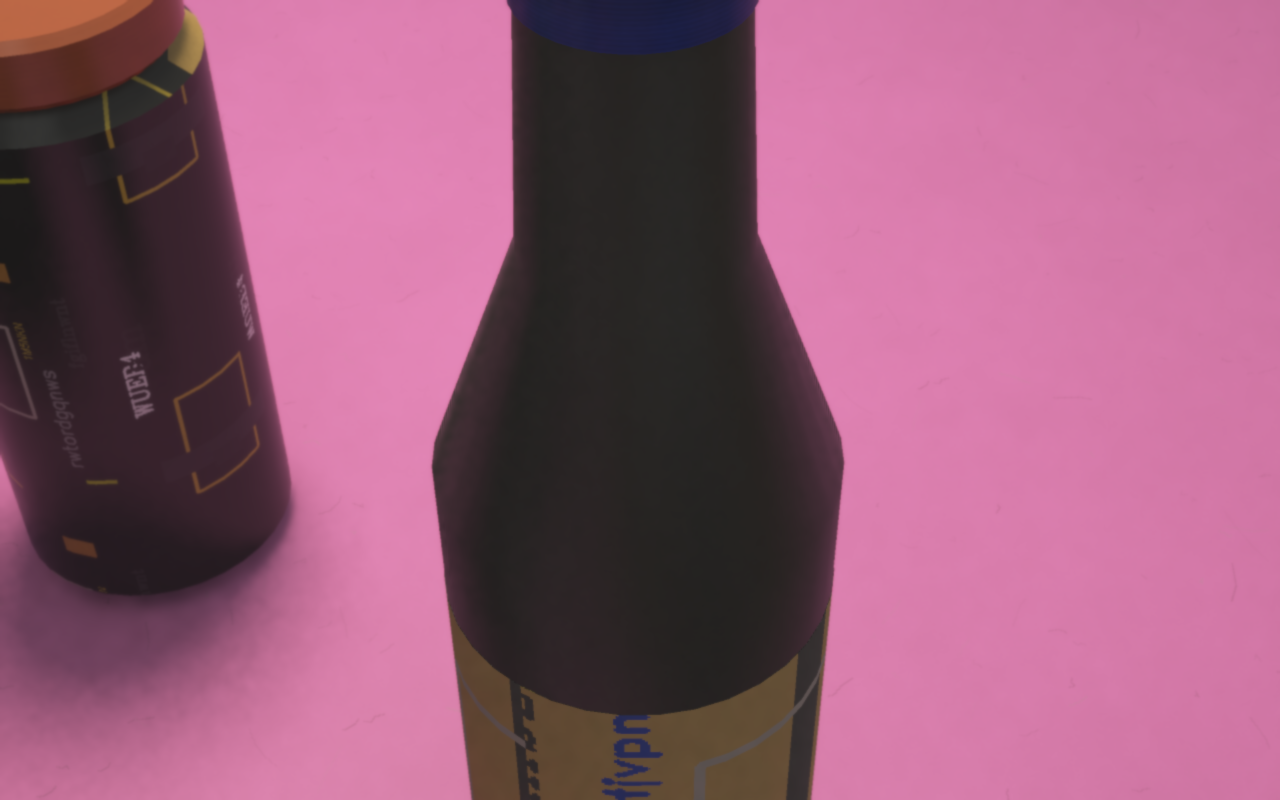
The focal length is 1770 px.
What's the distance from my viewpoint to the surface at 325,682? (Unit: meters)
0.402 m

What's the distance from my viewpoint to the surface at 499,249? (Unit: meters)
0.519 m

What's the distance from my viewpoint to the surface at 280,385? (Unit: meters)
0.476 m

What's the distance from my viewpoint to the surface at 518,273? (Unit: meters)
0.228 m

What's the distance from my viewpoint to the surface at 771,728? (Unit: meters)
0.266 m

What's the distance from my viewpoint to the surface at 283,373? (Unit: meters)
0.479 m

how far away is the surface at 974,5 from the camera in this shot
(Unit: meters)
0.619 m

